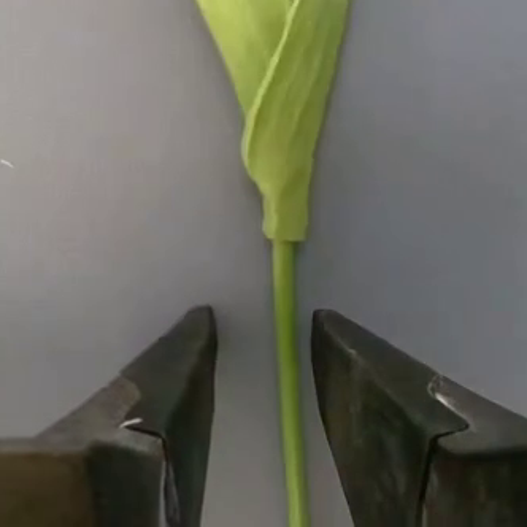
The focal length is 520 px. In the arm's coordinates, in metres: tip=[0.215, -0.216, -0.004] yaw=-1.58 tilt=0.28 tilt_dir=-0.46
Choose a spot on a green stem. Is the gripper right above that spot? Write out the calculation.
Green stem: at (284, 318)
Going straight down, the gripper lands at: (262, 335)
Error right in the image ≈ 0.004 m
Error up in the image ≈ 0.004 m
Image right, in the arm's axes = (cos(yaw), sin(yaw)) = (cos(-1.58), sin(-1.58)) = (-0.009, -1.000)
Image up, in the arm's axes = (-sin(yaw), cos(yaw)) = (1.000, -0.009)
Move = error right × image right + error up × image up = 0.004 × (-0.009, -1.000) + 0.004 × (1.000, -0.009) = (0.004, -0.004) m
Goal = tip + move = (0.215, -0.216) + (0.004, -0.004) = (0.219, -0.220) m
Distance to move = √(0.004² + (-0.004)²) = 0.006 m
Lined up (within 0.02 m)? 0.006 < 0.02, so yes
